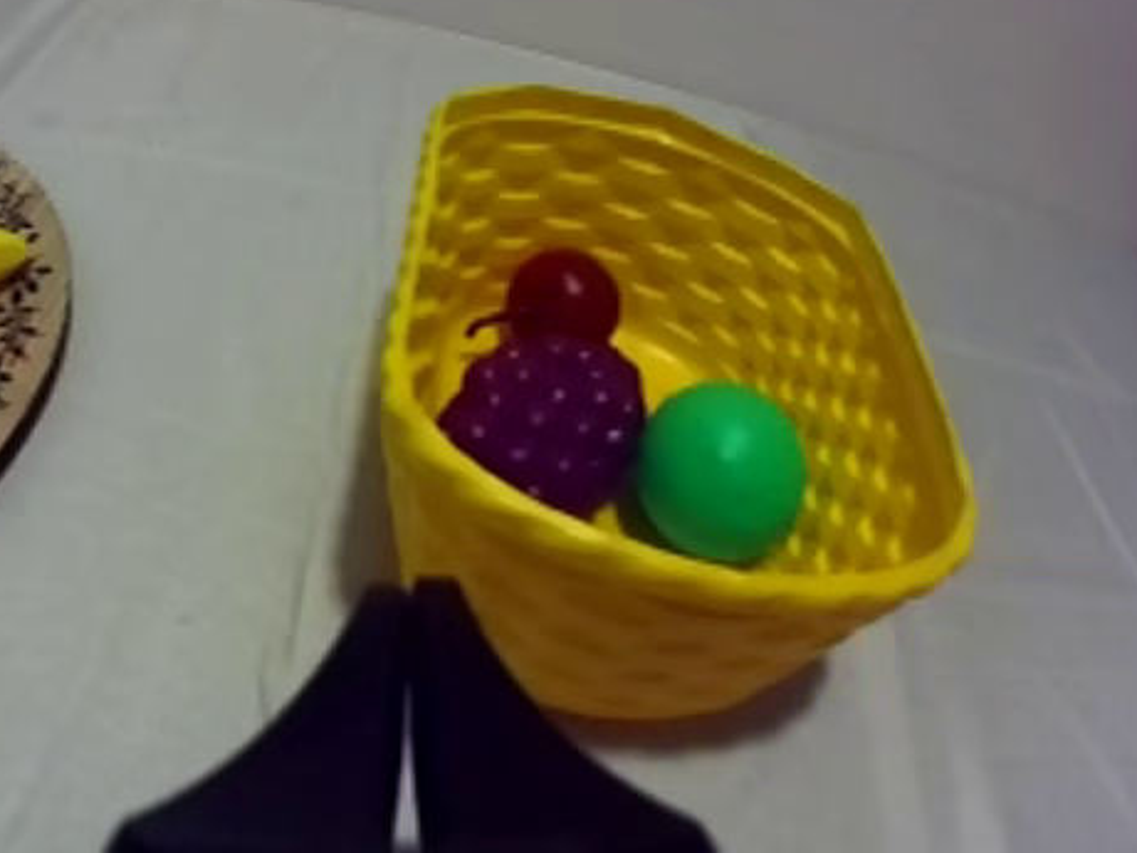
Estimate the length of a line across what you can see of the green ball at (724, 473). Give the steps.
Real size ≈ 6.1 cm
Edges: (636, 473), (807, 473)
Size in the image = 807 - 636 = 171 px
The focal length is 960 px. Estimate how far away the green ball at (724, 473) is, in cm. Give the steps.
Distance = focal length · real size / size in the image = 960 · 6.1 / 171 = 34.2 cm
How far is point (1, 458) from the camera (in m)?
0.310
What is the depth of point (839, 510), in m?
0.320
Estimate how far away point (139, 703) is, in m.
0.264
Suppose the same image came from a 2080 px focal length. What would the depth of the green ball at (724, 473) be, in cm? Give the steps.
Distance = focal length · real size / size in the image = 2080 · 6.1 / 171 = 74.2 cm
